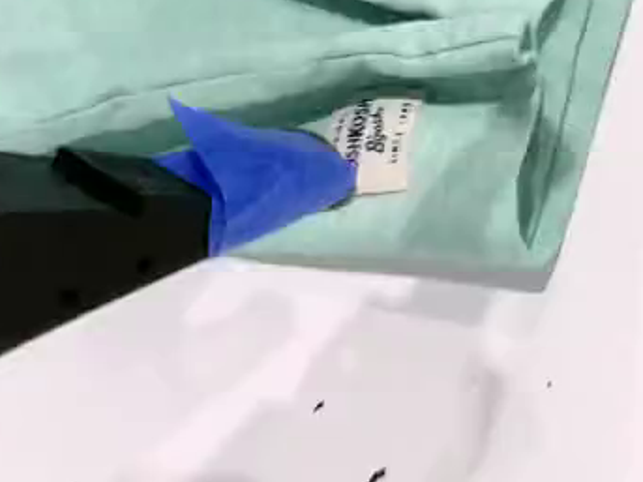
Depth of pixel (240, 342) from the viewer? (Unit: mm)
174
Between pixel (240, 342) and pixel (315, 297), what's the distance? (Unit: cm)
2
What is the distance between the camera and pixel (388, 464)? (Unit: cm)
15
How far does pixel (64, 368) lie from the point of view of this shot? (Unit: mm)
202
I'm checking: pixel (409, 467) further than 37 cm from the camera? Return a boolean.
false
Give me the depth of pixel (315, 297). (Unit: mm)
165
